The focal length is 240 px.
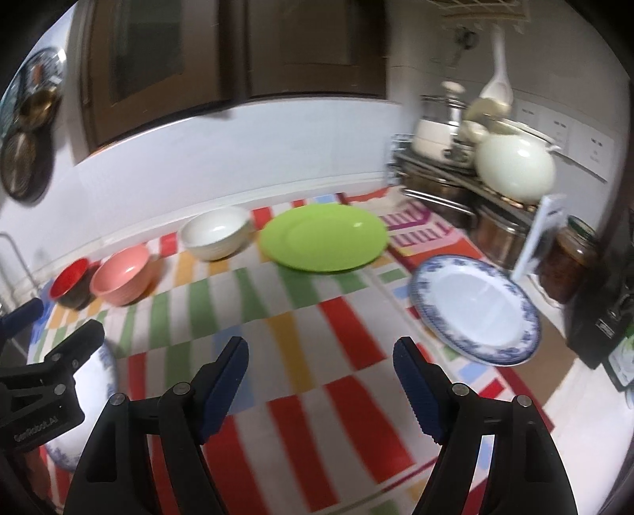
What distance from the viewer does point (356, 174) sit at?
0.51 meters

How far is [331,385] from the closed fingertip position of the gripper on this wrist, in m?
0.10

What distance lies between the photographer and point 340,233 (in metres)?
0.40

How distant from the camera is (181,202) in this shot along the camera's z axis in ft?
1.31

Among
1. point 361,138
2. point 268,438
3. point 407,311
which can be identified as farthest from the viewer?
point 361,138

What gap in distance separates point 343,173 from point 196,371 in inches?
18.15

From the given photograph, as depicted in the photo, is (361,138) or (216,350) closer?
(216,350)

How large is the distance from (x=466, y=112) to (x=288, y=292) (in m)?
0.40

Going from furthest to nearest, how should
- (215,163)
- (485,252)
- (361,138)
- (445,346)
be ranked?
(361,138), (215,163), (485,252), (445,346)

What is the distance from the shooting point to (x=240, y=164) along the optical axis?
1.333ft

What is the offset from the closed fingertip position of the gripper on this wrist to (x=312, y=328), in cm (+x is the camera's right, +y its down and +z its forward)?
(-1.0, 2.4, 13.1)

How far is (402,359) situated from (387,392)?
0.409ft

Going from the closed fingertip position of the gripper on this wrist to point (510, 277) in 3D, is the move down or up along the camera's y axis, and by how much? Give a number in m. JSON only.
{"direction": "up", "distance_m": 0.030}

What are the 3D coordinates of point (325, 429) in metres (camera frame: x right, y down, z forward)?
(0.004, 0.130, 0.173)

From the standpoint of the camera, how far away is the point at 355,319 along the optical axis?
0.27m

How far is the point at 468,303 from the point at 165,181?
53.1 centimetres

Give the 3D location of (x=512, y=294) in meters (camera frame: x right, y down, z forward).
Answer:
(0.281, 0.033, 0.276)

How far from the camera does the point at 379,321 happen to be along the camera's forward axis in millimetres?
265

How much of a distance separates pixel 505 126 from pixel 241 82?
45.9 centimetres

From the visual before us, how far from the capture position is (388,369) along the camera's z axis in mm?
217

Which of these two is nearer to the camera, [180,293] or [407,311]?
[407,311]

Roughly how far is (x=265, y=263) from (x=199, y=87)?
12.26 inches

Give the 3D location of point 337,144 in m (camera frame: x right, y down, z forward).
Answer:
(0.034, -0.262, 0.449)

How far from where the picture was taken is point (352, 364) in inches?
8.82

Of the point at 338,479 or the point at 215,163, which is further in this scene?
the point at 215,163

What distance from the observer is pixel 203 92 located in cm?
27.4

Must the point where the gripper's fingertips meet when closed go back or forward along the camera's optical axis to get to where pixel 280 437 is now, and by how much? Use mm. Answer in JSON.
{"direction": "forward", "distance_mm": 37}
